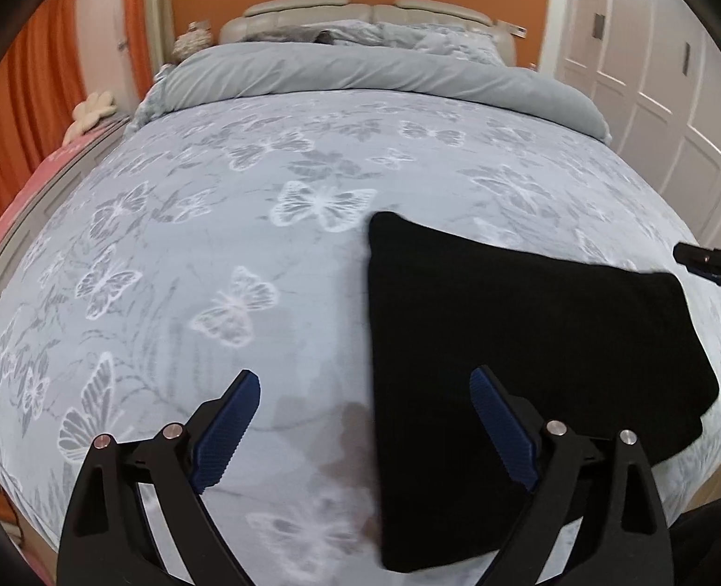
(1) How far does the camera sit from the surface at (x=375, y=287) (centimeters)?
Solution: 22.0cm.
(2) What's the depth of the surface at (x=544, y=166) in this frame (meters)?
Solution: That's 0.411m.
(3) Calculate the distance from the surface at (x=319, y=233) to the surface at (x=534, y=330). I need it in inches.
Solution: Somewhere around 8.2in.
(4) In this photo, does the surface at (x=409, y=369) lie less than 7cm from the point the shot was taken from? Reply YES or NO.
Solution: NO.
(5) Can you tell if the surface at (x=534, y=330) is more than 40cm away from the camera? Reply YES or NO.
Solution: NO.
